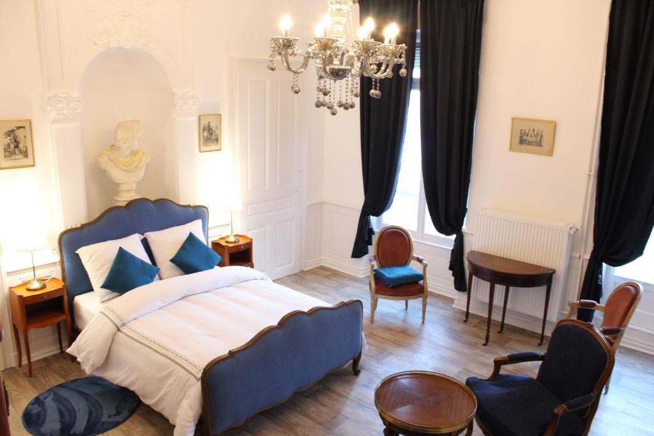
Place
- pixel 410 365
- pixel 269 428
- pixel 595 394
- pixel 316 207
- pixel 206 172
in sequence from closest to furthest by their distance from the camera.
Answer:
pixel 595 394, pixel 269 428, pixel 410 365, pixel 206 172, pixel 316 207

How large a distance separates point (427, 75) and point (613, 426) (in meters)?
3.74

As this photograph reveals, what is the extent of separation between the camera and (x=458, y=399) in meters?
3.64

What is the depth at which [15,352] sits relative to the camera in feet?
16.0

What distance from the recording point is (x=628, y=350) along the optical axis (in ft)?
17.7

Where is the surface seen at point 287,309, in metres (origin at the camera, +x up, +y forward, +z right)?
(-0.77, 4.70, -0.34)

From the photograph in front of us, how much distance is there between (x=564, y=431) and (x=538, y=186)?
277cm

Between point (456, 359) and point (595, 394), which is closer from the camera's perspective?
point (595, 394)

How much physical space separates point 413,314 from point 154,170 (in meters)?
3.21

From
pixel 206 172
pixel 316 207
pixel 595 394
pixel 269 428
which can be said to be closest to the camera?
pixel 595 394

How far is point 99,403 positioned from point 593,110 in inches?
193

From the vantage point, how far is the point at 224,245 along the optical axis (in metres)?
5.98

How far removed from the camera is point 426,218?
21.8 feet

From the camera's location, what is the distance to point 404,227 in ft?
22.6

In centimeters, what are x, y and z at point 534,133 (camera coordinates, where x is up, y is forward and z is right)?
(83, 551, 204)

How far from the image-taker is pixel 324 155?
7355 millimetres

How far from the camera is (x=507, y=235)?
5727mm

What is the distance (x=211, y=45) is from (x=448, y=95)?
2.53 metres

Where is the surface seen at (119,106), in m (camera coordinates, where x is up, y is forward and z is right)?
(1.11, 5.58, -2.07)

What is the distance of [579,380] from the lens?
3643 millimetres

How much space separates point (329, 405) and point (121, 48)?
3.69 m

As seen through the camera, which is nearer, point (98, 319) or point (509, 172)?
point (98, 319)

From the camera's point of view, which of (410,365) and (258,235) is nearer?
(410,365)
